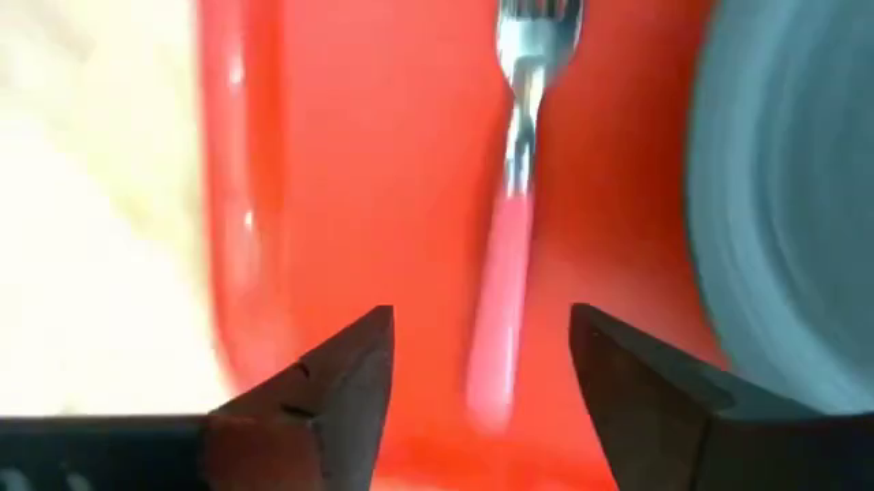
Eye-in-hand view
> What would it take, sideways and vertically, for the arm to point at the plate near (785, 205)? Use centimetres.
right by 9.1 cm and up by 2.2 cm
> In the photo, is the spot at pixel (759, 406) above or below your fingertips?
below
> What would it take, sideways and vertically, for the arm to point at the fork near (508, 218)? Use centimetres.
right by 1.3 cm and up by 0.9 cm
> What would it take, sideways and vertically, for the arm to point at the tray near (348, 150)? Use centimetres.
left by 4.7 cm and up by 3.1 cm
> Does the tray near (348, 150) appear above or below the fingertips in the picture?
above
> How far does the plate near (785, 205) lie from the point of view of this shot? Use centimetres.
approximately 13.1 cm
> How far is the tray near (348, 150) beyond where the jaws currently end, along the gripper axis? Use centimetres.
approximately 7.6 cm
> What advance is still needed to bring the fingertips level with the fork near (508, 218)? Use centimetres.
approximately 5.8 cm
